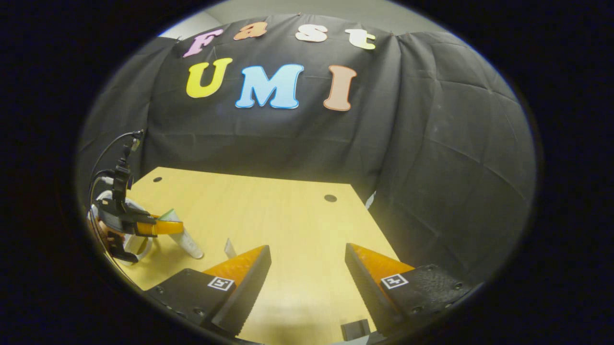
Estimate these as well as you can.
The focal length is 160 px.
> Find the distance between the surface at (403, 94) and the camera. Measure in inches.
31.4
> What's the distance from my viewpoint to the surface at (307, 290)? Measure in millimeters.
244
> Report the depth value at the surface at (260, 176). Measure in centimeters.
92.2
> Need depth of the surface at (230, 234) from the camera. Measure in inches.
14.2
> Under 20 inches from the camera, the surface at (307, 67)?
No.
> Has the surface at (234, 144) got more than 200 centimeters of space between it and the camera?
No.
